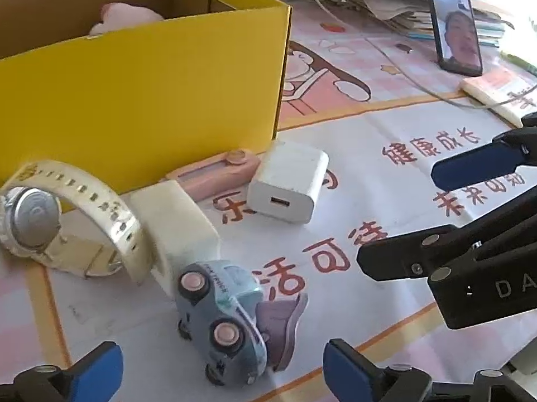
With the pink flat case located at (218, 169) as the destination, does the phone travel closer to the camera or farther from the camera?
closer
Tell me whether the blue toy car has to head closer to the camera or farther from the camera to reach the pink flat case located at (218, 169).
farther
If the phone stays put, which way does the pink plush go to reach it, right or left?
right
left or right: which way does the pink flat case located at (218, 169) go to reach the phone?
right
